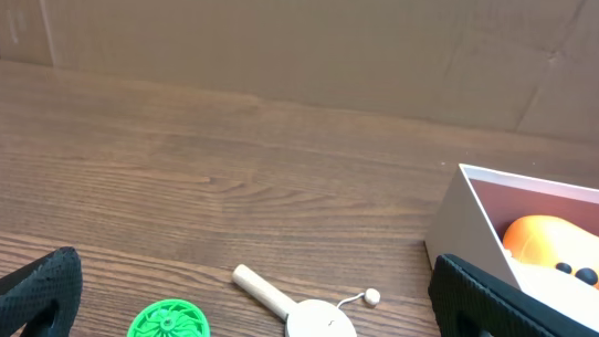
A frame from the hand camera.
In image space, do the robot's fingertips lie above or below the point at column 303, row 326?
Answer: above
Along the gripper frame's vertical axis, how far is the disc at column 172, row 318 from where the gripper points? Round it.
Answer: down by 14 centimetres
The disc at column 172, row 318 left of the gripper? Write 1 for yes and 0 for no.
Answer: 1
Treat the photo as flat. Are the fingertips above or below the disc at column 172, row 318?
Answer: above
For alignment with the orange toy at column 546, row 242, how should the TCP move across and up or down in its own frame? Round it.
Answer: right by 22 centimetres; down by 12 centimetres
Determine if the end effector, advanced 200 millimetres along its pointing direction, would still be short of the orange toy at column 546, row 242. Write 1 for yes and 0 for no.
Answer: 0
